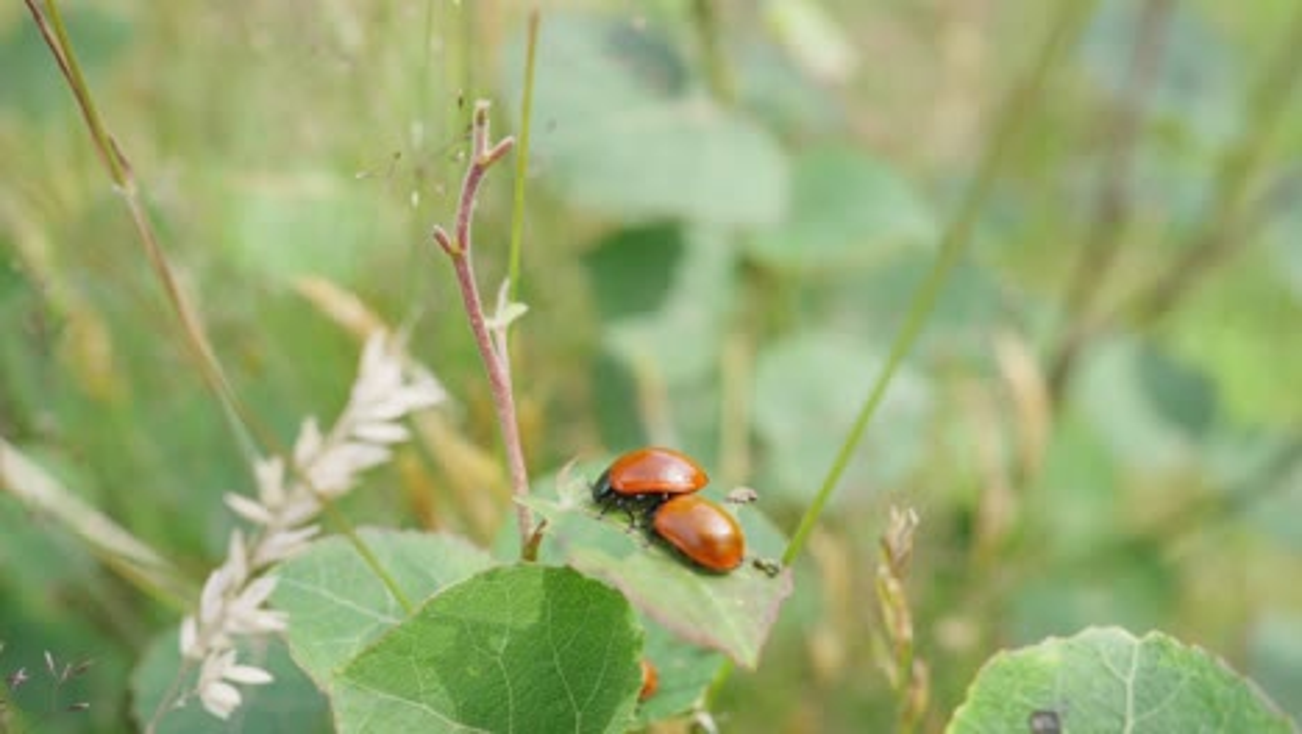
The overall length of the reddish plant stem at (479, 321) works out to 0.042m.
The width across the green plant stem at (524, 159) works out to 0.001m.
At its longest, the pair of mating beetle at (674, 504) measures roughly 0.017m.
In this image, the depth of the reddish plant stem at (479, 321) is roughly 0.197m.
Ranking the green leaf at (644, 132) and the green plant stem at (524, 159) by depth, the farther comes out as the green leaf.
